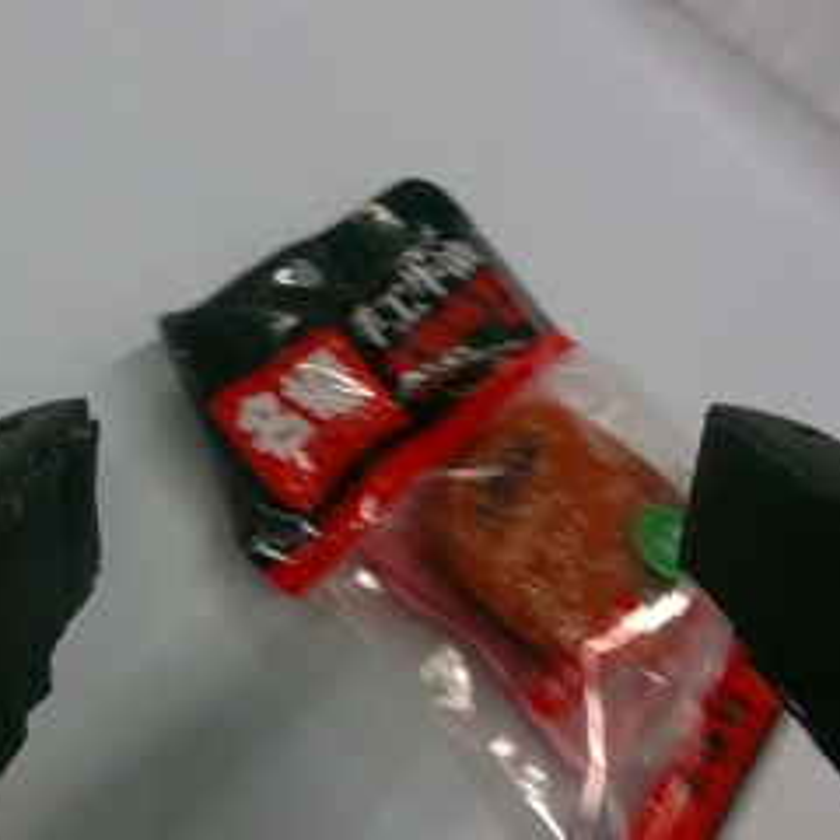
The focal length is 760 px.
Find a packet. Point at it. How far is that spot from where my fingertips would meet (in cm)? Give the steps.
Where the fingertips would meet: at (391, 463), depth ~ 11.2 cm
Packet: at (453, 467), depth ~ 16.7 cm
Forward = object depth - fingertip depth = 16.7 - 11.2 = 5.5 cm
Right of the fingertips ~ 1.9 cm
Down from the fingertips ~ 0.4 cm
Distance = sqrt(forward**2 + right**2 + down**2) = sqrt(5.5**2 + 1.9**2 + 0.4**2) = 5.8 cm
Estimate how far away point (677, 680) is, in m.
0.154
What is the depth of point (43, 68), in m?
0.234
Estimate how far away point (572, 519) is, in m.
0.161
